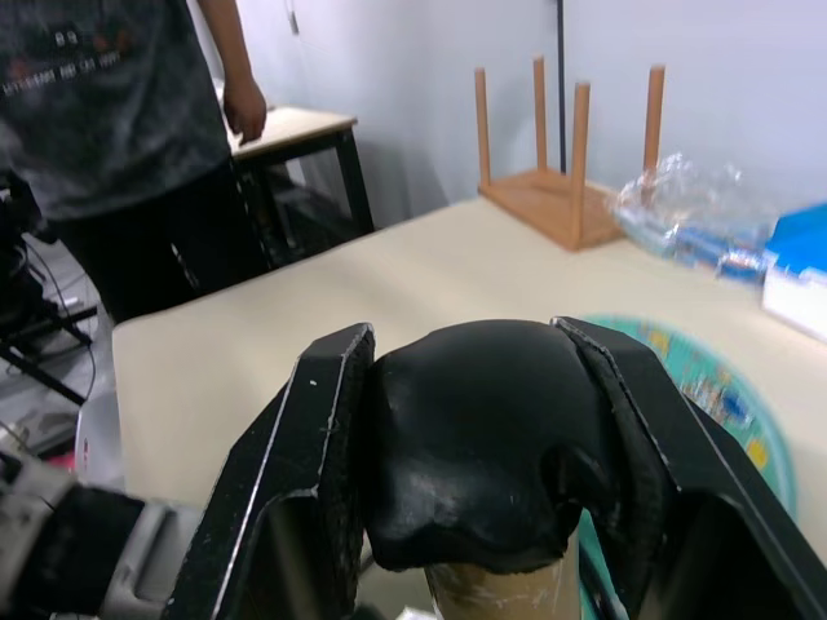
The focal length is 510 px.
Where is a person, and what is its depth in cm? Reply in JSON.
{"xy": [131, 144], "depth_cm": 82.5}
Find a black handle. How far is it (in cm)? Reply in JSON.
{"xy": [472, 446], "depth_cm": 6.5}
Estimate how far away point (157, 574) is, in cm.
25.0
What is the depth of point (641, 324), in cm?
27.2
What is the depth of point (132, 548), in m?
0.25
